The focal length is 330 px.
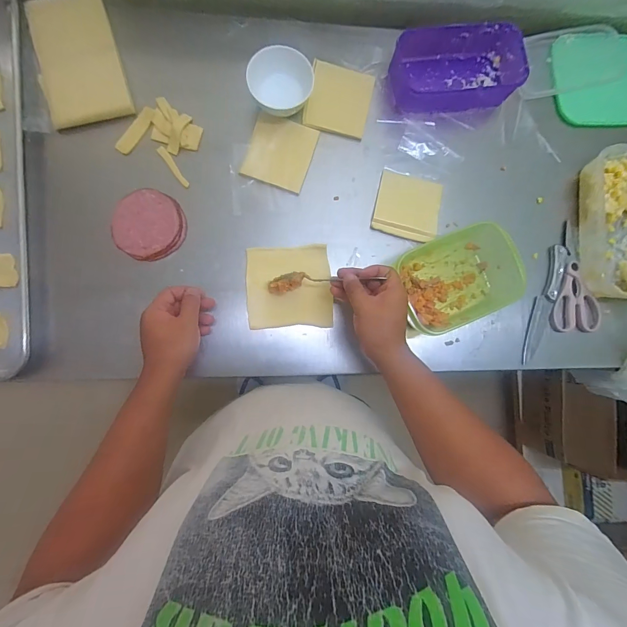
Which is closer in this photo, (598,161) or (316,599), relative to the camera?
(316,599)

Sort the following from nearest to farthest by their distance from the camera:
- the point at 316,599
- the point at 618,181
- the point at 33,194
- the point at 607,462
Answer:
the point at 316,599 → the point at 33,194 → the point at 618,181 → the point at 607,462

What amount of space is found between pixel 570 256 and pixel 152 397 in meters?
0.679

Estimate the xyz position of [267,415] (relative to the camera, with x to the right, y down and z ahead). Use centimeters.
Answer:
(-5.4, 11.9, 38.6)

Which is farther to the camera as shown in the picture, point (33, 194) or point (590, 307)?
point (590, 307)

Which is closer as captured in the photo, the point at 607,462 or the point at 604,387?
the point at 604,387

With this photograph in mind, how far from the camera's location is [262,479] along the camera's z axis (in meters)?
0.275

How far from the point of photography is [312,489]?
0.273 metres

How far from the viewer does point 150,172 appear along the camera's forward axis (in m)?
0.511

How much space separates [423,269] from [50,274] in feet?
1.877

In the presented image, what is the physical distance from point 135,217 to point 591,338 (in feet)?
2.520

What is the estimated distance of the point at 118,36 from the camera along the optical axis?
20.38 inches

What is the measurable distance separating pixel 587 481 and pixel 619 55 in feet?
4.900

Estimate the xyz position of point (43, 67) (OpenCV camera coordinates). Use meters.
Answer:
(-0.409, -0.373, 0.500)

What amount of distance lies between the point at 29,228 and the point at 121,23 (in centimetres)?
35.1

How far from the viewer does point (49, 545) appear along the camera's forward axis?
0.338 metres

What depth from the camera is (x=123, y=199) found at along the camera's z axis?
500 mm

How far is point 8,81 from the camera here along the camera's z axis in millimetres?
498

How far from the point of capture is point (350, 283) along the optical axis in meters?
0.445

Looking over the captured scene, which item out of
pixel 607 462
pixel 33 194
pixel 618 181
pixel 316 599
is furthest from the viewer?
pixel 607 462

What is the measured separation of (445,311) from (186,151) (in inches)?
19.27

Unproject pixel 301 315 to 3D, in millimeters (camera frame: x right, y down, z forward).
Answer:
(-20, 3, 516)

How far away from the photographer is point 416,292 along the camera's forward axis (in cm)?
51.9
